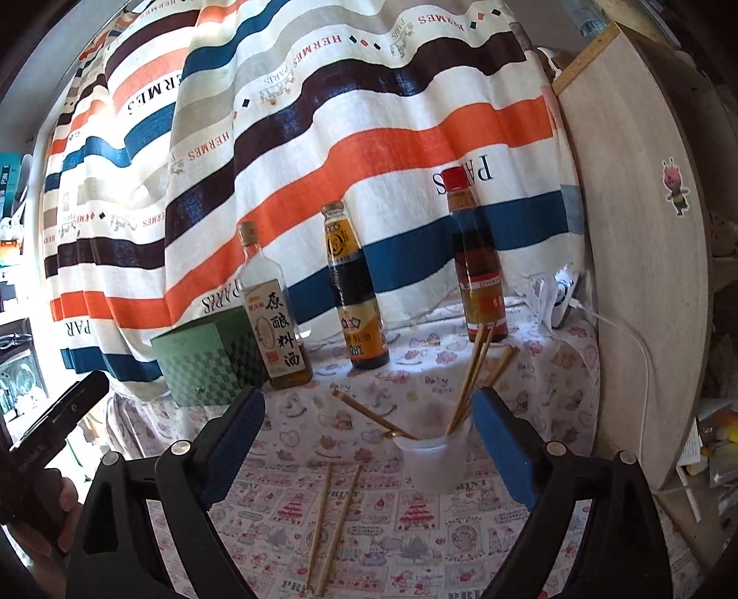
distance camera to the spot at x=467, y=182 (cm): 35.5
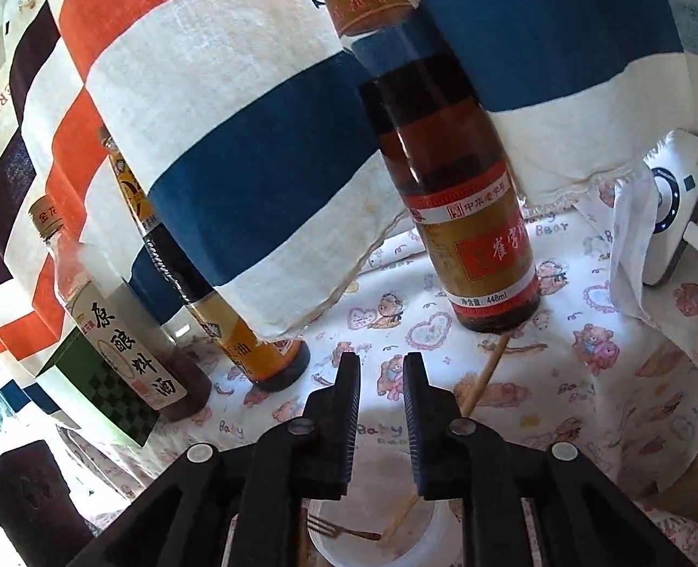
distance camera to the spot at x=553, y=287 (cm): 19.5
